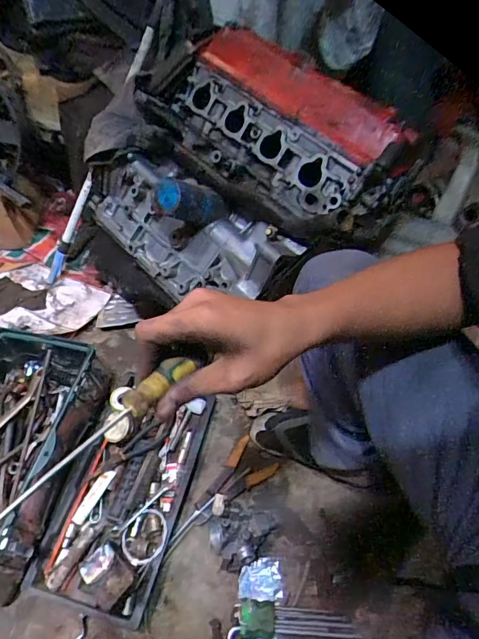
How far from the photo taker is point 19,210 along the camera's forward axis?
3.824 feet

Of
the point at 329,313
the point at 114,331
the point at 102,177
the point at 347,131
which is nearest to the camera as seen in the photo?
the point at 329,313

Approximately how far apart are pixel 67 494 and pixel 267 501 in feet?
1.24

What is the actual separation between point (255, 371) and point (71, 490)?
647 mm

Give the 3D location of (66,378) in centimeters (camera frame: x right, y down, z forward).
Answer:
(-38.7, 13.2, 94.3)

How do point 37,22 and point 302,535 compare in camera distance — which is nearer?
point 302,535

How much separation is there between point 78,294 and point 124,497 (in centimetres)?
54.5

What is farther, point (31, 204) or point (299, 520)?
point (31, 204)

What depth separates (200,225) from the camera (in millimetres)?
790

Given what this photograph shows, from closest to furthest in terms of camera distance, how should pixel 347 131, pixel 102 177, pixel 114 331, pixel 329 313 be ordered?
pixel 329 313
pixel 347 131
pixel 102 177
pixel 114 331

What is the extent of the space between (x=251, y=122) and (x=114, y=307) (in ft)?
1.85

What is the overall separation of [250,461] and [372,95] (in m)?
0.71

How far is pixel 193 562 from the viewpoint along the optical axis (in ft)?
2.47

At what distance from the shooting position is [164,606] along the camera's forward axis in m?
0.72

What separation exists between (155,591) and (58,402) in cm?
41.0

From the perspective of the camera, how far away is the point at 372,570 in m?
0.73

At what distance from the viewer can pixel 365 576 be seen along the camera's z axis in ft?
2.38

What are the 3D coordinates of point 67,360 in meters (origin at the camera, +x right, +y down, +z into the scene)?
(-0.393, 0.095, 0.965)

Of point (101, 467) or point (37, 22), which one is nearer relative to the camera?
point (101, 467)

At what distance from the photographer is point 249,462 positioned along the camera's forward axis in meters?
0.84

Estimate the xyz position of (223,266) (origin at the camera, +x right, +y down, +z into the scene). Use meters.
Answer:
(-0.029, -0.096, 0.758)

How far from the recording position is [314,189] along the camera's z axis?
70.6cm

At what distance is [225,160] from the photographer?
0.79 meters
